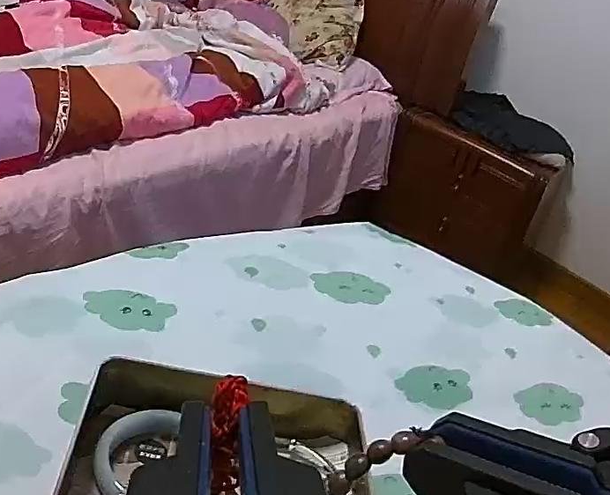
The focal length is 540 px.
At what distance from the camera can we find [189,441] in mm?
99

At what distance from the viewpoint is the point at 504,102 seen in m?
1.845

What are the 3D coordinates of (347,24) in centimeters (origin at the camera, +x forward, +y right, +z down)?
(175.9, 16.6, -76.5)

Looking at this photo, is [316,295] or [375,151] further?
[375,151]

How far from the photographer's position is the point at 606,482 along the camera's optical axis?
122mm

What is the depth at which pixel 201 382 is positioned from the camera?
291 mm

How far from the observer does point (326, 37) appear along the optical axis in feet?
5.617

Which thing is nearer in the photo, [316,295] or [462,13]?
[316,295]

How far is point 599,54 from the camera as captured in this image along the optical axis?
1.612 m

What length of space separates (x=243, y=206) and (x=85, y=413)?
99.8 centimetres

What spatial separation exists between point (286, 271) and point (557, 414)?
10.25 inches

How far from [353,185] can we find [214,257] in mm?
1272

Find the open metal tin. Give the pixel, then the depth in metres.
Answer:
[301, 396], 0.297 metres

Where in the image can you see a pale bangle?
(123, 427)

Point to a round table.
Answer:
(284, 296)

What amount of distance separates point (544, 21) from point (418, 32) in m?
0.478

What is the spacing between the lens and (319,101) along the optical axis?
149.3 centimetres

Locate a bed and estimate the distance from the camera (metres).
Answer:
(2, 110), 0.781 metres

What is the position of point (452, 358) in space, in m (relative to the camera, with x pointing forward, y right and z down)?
(0.425, 0.122, 0.087)

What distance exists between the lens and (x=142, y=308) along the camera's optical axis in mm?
378

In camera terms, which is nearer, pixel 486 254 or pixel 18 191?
pixel 18 191
